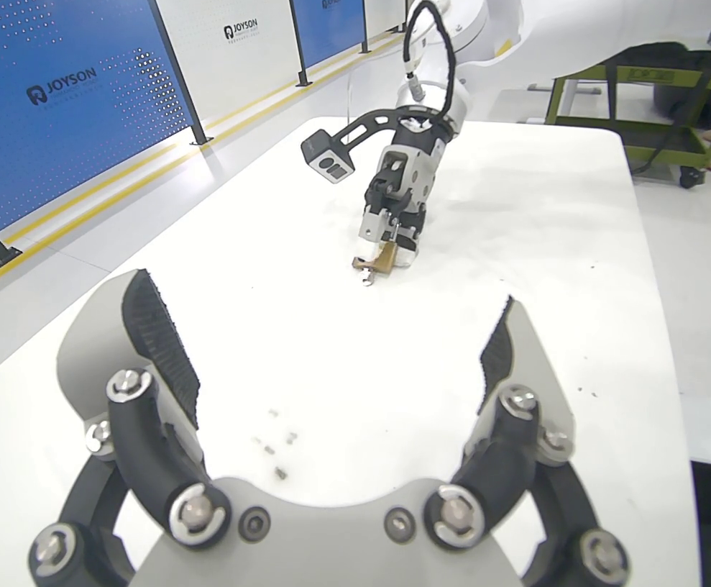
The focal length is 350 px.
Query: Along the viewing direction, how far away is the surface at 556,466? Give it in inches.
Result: Depth: 3.2 inches.
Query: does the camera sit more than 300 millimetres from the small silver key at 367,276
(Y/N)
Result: Y
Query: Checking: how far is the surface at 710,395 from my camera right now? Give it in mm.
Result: The camera is 860 millimetres from the surface at 710,395.
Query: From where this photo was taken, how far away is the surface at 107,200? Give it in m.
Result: Its depth is about 1.769 metres.
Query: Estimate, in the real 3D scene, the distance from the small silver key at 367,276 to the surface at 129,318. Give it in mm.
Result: Estimated: 299 millimetres.
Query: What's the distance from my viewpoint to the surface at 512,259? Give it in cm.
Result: It's 37.3 centimetres away.
